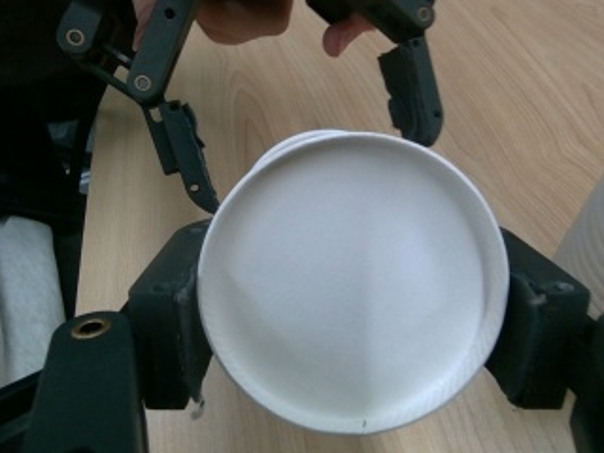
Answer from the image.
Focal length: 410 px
Distance of point 480,144 from the lens? The camera is separated from point 480,144 by 25.9 cm.
does point 229,293 sit closer to the lens than point 195,178 does Yes.
Where along the depth axis is point 578,297, counting from the camera? Point 578,297 sits 7.1 cm from the camera.
Check whether the distance from the camera to point 548,106 is below 50 cm. Yes.
the depth at point 321,61? From the look of it, point 321,61 is 33.9 cm from the camera.
How far away from the viewer does point 44,121 sit? In camera coordinates, point 44,121 has a depth of 36.1 cm.
